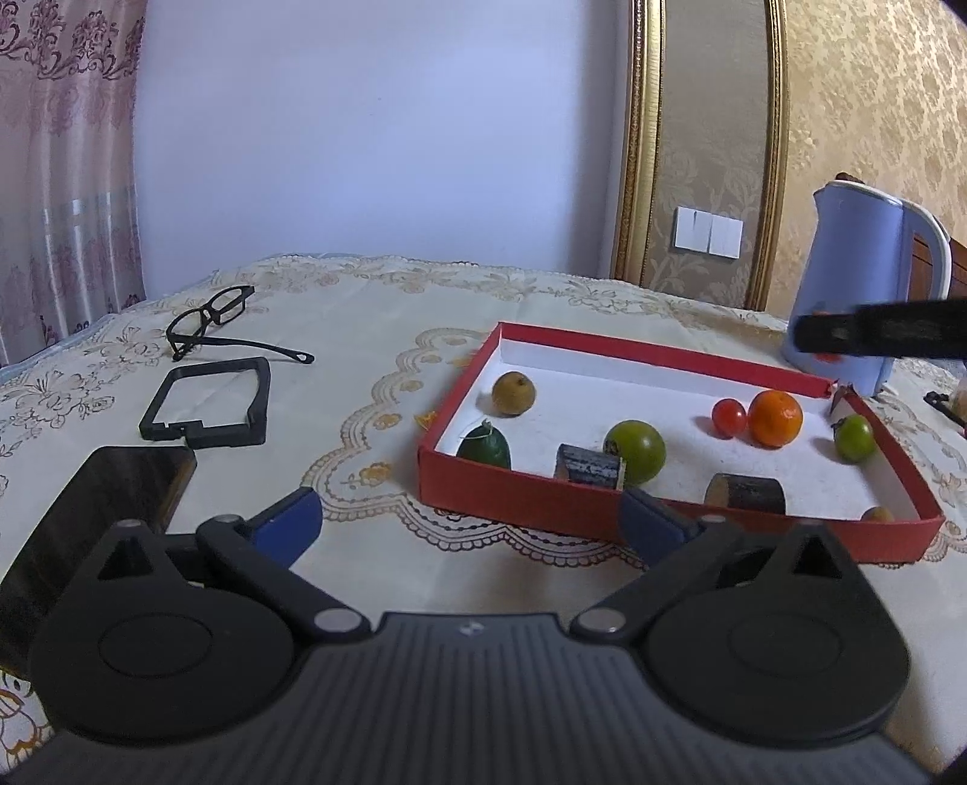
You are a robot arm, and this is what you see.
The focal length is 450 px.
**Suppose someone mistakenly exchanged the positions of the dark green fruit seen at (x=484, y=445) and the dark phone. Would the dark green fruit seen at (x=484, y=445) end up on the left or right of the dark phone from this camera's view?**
left

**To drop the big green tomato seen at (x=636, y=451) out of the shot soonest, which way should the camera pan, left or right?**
left

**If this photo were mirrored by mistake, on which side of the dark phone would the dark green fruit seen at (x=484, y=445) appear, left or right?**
left

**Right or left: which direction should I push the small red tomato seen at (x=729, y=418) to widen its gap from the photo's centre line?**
right

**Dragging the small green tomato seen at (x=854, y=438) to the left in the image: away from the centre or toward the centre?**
toward the centre

